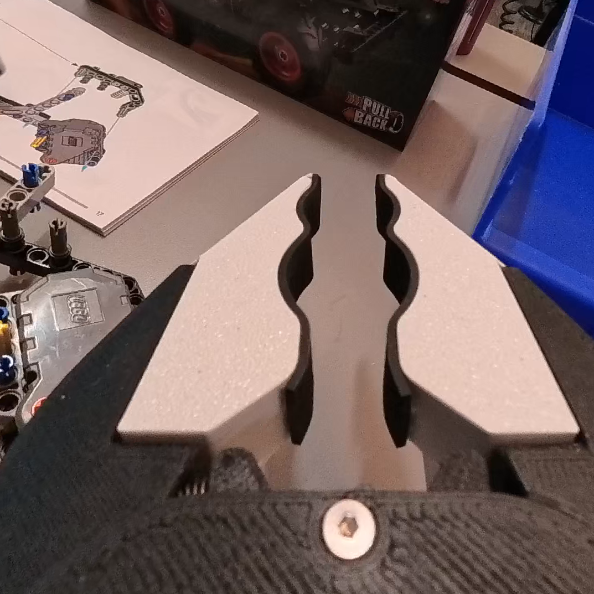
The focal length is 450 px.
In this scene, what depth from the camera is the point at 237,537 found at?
55mm

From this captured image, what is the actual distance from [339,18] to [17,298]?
0.21 meters

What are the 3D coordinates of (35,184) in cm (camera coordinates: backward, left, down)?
(-17.9, 9.9, -4.5)

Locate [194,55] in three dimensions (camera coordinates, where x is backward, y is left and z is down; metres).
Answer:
(-0.302, 0.072, -0.173)

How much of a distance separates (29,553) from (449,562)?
4.7cm

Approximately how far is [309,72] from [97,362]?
252 mm

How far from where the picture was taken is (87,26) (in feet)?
0.96

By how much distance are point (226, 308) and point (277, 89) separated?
0.837 ft

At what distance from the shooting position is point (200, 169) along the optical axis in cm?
24.1

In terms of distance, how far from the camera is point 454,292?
3.37 inches

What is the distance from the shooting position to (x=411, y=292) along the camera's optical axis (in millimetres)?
86

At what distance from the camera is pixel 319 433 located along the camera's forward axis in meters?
0.18

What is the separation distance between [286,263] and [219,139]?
0.610 feet

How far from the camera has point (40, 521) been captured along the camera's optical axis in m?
0.06

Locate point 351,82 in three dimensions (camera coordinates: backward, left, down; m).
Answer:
(-0.264, -0.035, -0.138)

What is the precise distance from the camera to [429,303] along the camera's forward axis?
8.4 cm

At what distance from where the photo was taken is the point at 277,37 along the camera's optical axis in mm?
266
